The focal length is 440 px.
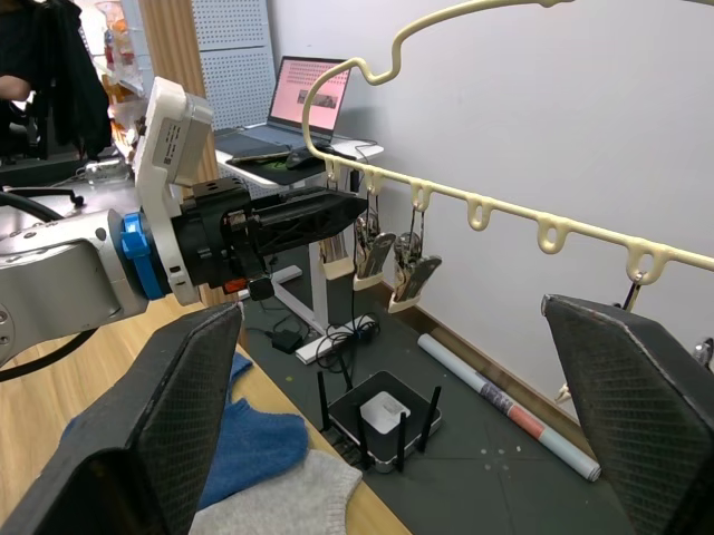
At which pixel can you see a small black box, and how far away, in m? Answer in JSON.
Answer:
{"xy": [385, 415], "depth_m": 1.200}

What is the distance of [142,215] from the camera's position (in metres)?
0.236

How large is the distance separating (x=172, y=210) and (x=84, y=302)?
67mm

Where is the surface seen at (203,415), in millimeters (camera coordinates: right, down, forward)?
(-28, 28, 78)

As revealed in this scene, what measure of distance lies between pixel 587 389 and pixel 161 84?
20.7 centimetres

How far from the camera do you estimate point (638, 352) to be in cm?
7.1

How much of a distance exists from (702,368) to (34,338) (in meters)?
0.267

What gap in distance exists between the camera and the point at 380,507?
35.7 cm

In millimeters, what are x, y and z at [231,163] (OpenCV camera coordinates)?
(-342, -274, 1186)

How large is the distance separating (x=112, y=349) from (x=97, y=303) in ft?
1.083

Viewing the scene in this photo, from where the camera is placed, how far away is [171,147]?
0.206 m

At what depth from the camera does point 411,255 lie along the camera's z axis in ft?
0.819

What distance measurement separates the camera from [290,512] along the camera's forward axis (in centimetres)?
35.4

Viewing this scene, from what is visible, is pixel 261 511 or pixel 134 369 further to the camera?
pixel 261 511

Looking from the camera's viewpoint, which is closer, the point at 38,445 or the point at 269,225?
the point at 269,225

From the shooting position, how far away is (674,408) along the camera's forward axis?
0.063 metres

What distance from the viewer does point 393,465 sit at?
1.088 meters

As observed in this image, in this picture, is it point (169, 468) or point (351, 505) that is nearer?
point (169, 468)

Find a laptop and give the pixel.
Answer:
(304, 94)
